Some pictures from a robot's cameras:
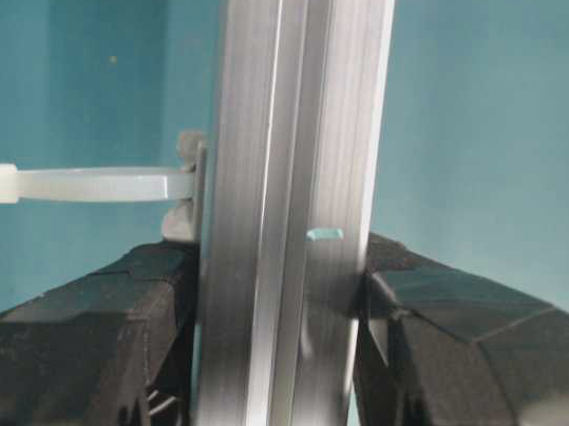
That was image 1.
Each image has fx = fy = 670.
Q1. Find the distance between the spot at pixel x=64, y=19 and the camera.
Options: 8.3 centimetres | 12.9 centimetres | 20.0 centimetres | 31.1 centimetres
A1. 31.1 centimetres

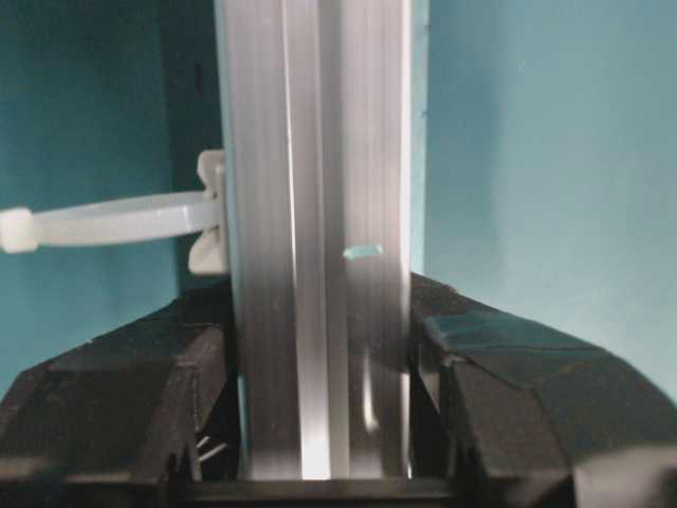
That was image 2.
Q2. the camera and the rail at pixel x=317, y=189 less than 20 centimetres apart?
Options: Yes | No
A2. Yes

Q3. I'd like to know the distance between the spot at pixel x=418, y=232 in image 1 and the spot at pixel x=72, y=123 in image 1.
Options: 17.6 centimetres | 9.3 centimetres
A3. 17.6 centimetres

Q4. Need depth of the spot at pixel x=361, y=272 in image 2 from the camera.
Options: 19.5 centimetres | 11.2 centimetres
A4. 11.2 centimetres

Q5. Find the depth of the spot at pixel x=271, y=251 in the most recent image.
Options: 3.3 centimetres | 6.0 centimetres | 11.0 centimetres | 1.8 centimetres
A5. 11.0 centimetres

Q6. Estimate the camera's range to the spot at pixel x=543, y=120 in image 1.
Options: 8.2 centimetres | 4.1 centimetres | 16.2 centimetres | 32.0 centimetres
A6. 32.0 centimetres

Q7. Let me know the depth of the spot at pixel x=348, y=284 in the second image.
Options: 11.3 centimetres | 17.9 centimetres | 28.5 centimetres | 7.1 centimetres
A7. 11.3 centimetres

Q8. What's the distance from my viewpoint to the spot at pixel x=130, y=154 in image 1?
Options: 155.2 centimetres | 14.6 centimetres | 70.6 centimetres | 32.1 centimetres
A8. 32.1 centimetres

